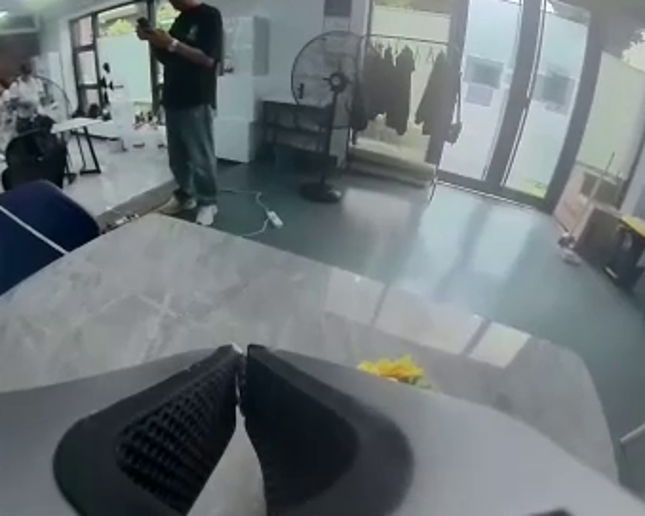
The range from the camera to the spot at column 293, row 206 is 2.51 metres.
The range from the camera to the spot at column 67, row 275 is 0.48 metres.
The range from the camera to the spot at column 324, row 318 is 0.56 metres.
The range from the camera to the spot at column 472, row 210 is 3.08 metres.
The range from the camera to the spot at column 351, row 269 is 1.97 metres.
The range from the camera to the spot at column 265, row 10 is 2.51 metres.
The distance from the spot at column 472, row 210 to the spot at column 324, row 318 is 3.06 metres.
Measured from the camera, the spot at column 246, row 296 is 0.57 metres away.
